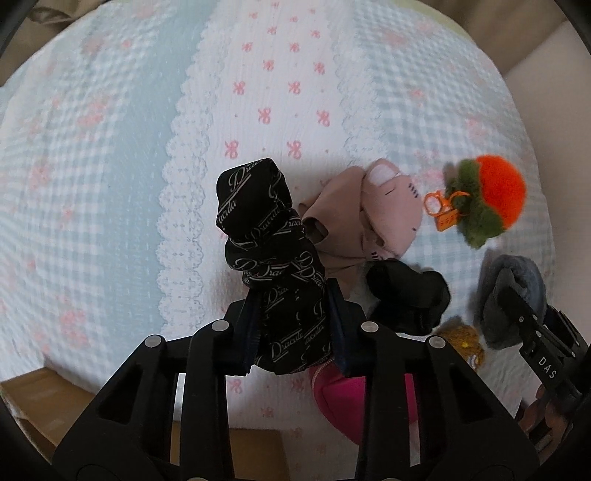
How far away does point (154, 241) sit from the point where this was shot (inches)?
5.1in.

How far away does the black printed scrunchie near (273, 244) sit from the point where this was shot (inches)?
3.8in.

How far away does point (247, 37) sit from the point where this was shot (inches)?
6.0in.

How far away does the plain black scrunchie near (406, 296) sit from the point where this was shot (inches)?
5.2in.

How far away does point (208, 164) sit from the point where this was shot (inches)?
5.5in.

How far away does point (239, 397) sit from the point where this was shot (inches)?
5.0in.

